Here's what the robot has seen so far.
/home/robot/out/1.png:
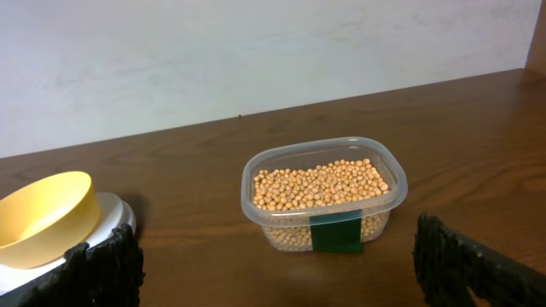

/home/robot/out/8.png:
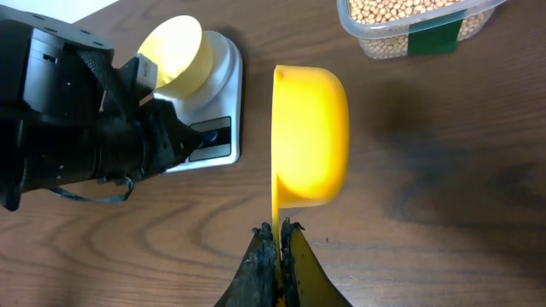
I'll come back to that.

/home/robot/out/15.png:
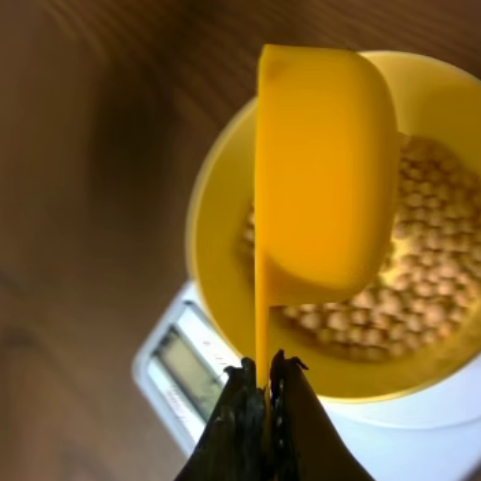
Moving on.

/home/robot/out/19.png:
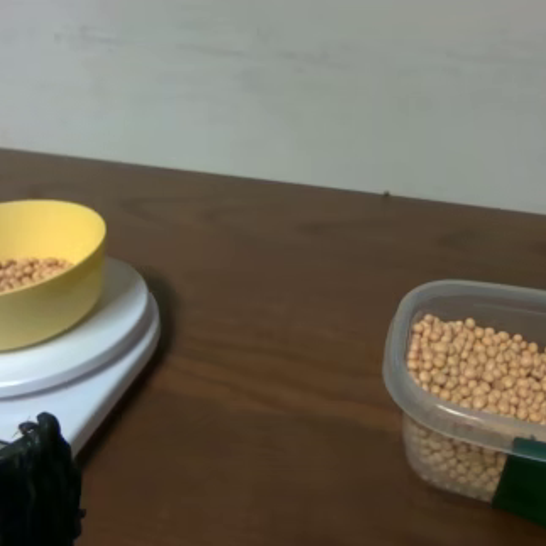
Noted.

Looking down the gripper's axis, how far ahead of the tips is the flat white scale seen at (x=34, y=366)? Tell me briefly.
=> Roughly 7.0 inches.
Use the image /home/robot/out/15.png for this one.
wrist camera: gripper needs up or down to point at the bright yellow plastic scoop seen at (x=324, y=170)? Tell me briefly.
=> I'd say up.
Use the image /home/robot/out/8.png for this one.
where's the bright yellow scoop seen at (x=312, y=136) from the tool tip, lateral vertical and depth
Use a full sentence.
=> The bright yellow scoop seen at (x=312, y=136) is 0.6 inches to the right, 1.4 inches up and 0.8 inches forward.
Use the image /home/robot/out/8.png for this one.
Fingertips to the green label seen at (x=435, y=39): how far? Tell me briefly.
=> Roughly 11.6 inches.
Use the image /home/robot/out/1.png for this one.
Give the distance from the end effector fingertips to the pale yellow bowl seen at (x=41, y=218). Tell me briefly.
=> Approximately 14.6 inches.
